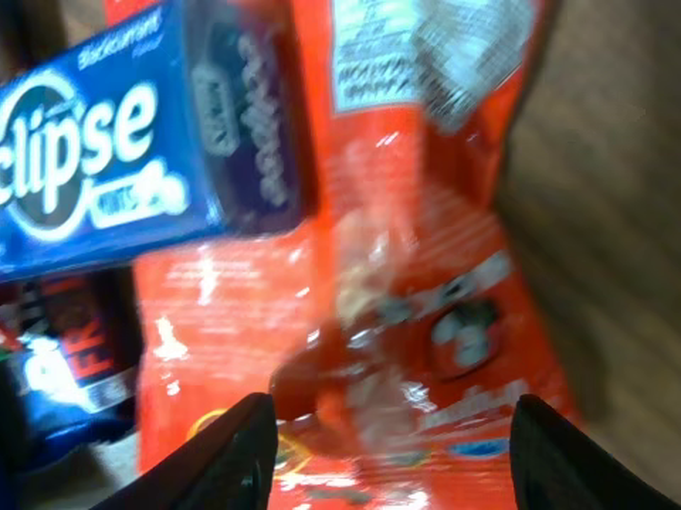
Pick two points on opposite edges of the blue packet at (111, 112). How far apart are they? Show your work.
Physical size ≈ 3.7 cm
Endpoints: (97, 35), (138, 253)
Apparent size = √((138 − 97)² + (253 − 35)²) = 222 px
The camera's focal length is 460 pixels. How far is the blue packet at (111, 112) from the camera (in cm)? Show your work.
Depth = focal length × physical size ÷ apparent size = 460 × 3.7 ÷ 222 = 7.7 cm
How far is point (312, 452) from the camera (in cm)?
9.9
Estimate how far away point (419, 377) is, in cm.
9.2
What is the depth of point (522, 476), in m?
0.09
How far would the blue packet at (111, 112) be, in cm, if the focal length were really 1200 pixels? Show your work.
Depth = focal length × physical size ÷ apparent size = 1200 × 3.7 ÷ 222 = 20.0 cm
